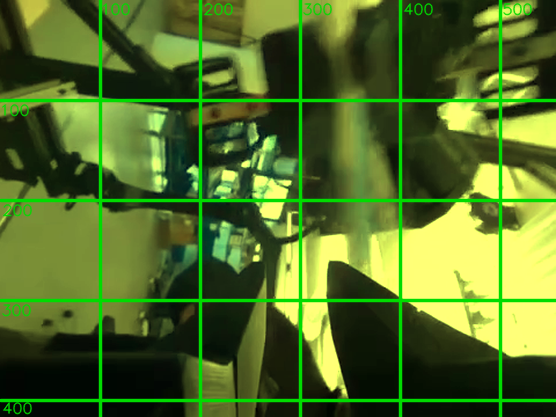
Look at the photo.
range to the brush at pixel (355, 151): 0.126 metres
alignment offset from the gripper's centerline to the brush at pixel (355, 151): right 0.019 metres, then up 0.032 metres
